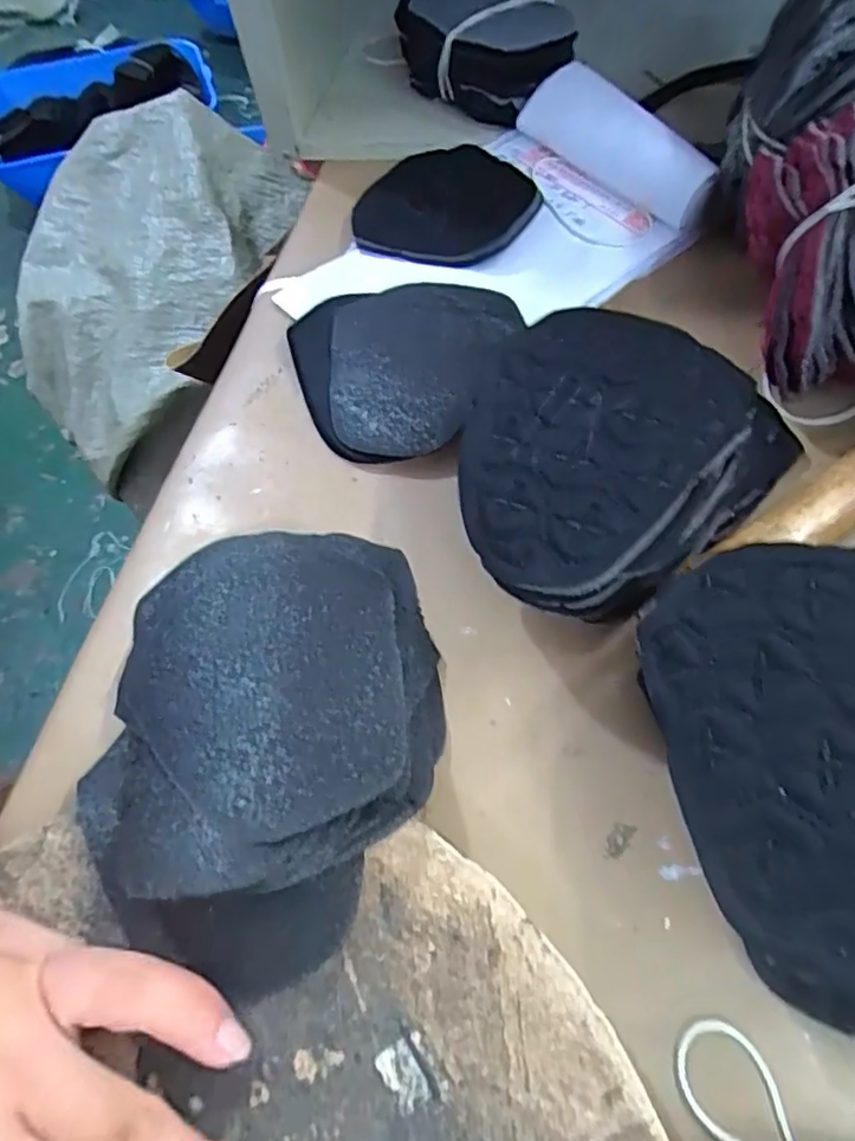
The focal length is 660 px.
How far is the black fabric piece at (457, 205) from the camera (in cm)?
38.7
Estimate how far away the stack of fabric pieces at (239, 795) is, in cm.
22.1
